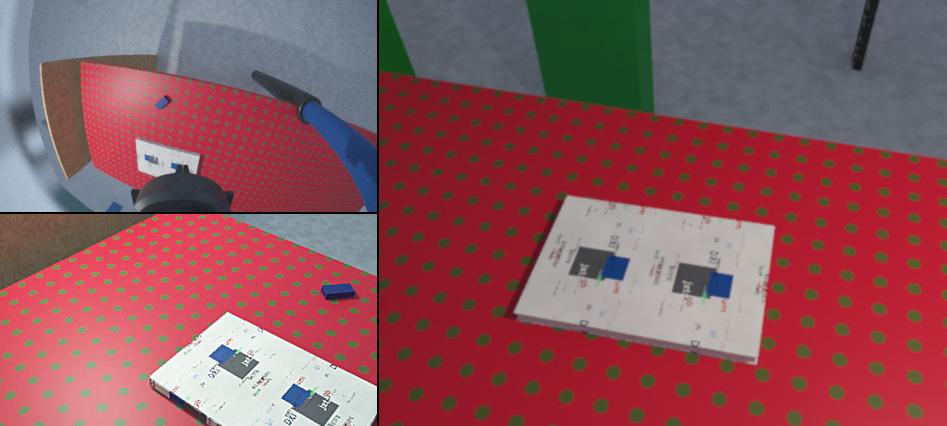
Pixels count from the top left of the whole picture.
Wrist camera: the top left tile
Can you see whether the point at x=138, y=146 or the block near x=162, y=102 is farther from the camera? The point at x=138, y=146.
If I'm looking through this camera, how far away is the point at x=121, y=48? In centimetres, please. Around 145 centimetres.
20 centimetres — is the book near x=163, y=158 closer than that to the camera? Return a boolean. False
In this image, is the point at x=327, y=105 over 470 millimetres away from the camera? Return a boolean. True
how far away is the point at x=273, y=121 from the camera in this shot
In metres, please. Around 0.40 metres.
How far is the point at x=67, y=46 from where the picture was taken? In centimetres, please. Around 165 centimetres.
